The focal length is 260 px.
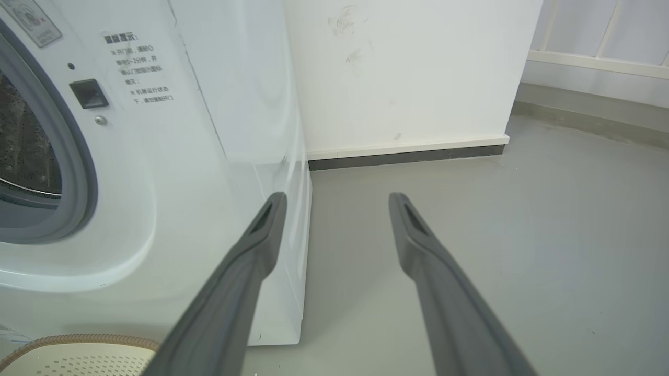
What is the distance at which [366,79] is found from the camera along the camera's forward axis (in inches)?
30.88

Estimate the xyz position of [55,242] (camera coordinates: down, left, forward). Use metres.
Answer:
(0.075, 0.358, 0.316)

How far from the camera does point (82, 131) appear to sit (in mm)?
225

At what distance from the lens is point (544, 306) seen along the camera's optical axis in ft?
1.620

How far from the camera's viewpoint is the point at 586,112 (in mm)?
1017

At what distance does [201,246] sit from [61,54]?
0.677 feet

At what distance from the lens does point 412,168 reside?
91.9 centimetres

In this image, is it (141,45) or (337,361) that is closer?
(141,45)

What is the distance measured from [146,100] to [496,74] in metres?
0.908

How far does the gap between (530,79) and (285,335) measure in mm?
1570

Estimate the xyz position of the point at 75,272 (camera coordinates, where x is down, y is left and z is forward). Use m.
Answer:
(0.125, 0.366, 0.350)

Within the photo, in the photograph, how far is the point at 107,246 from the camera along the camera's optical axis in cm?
32.1

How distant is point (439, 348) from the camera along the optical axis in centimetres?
6.5

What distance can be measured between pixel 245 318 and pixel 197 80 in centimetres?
17.8

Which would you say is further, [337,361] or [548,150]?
[548,150]

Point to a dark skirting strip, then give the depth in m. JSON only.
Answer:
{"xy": [407, 156], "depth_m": 0.937}

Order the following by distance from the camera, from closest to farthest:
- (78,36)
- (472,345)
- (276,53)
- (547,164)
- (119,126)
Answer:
(472,345)
(78,36)
(119,126)
(276,53)
(547,164)

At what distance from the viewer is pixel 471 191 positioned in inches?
31.14
